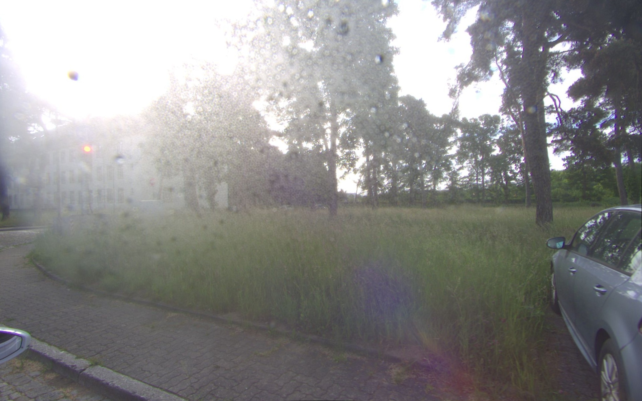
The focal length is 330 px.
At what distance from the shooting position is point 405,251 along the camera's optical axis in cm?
400

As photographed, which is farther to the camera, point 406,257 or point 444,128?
point 444,128

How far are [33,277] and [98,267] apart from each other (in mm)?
2080

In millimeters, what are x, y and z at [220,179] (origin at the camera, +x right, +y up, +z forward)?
(-8264, 2134, 27019)

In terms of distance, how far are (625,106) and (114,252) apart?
11.7 m

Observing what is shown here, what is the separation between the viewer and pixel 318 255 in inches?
177

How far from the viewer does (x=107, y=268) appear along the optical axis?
19.6 feet

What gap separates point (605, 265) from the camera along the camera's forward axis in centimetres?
264

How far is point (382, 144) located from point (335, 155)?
294 centimetres

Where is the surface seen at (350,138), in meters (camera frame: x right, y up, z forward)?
(2.05, 4.70, 23.48)

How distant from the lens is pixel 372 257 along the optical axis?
460 centimetres

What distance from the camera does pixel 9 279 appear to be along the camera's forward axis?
21.7 feet

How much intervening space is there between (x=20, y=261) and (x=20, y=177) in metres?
81.2

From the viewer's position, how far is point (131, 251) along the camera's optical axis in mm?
6134

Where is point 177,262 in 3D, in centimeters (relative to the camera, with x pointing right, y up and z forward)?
(-233, -87, 531)

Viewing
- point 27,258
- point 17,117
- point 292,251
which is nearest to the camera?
point 292,251

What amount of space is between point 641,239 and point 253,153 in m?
26.3

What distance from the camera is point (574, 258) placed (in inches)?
138

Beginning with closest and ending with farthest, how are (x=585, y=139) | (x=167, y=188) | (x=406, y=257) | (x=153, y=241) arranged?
(x=406, y=257)
(x=153, y=241)
(x=585, y=139)
(x=167, y=188)

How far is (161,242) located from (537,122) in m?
11.3

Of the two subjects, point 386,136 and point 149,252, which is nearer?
point 149,252

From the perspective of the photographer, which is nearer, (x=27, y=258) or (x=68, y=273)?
(x=68, y=273)

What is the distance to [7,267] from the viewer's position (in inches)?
310
